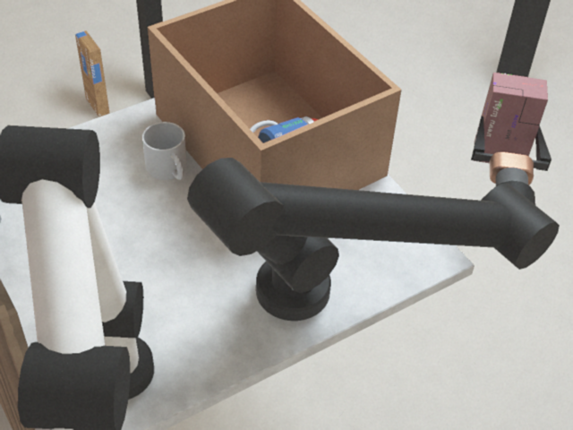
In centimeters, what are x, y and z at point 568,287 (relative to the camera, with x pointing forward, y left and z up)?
(265.7, -83.2, -21.2)

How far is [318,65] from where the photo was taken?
5.955 feet

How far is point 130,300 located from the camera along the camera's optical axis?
50.83 inches

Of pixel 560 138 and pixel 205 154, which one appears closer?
pixel 205 154

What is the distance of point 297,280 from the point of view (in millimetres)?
1452

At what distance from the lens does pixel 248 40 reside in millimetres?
1880

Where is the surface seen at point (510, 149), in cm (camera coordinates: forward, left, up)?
(169.9, -42.2, 12.4)

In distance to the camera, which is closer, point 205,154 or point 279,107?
point 205,154

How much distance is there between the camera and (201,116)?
1.67 meters

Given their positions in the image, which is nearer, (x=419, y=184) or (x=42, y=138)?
(x=42, y=138)

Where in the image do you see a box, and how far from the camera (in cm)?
(513, 113), 164.0 cm

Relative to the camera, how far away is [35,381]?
85.2 cm

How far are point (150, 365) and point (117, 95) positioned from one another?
189.6cm

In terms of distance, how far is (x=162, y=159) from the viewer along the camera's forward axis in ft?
5.62

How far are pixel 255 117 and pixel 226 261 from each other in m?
0.39

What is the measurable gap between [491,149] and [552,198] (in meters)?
1.28

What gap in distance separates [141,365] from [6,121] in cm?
186.6

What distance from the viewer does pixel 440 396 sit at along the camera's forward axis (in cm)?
239.3
